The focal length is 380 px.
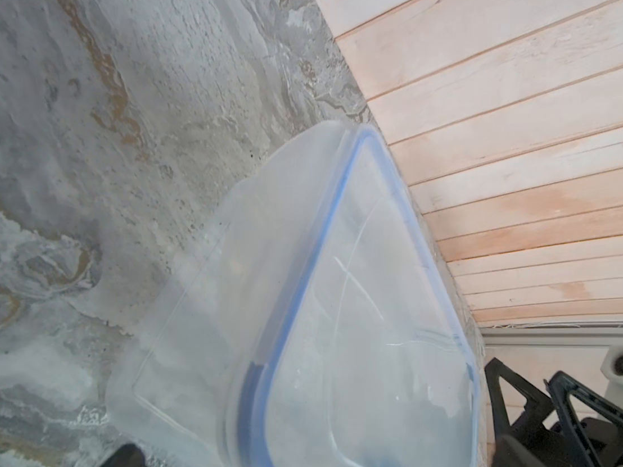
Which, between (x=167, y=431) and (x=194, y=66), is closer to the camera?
(x=167, y=431)

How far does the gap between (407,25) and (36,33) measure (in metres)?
0.324

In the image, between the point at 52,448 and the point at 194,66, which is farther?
the point at 194,66

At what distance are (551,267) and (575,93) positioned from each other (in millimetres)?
330

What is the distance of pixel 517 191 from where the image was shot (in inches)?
20.30

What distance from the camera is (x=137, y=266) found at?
166 mm

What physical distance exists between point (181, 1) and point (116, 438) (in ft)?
0.658

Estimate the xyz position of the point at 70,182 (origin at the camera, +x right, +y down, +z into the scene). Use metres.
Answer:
(-0.092, -0.018, 0.148)

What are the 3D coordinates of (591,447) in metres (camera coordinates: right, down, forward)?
(0.189, 0.135, 0.245)

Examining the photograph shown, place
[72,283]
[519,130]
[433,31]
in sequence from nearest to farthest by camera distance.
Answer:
[72,283] → [433,31] → [519,130]

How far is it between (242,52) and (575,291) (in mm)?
705

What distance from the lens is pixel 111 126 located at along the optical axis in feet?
0.542

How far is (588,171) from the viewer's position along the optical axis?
46.9 cm

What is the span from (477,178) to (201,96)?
41.4 centimetres

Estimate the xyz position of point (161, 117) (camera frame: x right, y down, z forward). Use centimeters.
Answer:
(-7.2, -5.2, 18.7)

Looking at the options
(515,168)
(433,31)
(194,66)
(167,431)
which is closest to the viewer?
(167,431)

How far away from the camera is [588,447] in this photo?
0.803ft

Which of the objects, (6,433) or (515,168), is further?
(515,168)

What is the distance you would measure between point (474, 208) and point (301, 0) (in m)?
0.374

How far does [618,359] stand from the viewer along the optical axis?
319mm

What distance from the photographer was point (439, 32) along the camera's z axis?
372mm

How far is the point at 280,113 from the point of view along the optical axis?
0.885ft

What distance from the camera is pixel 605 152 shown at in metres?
0.442
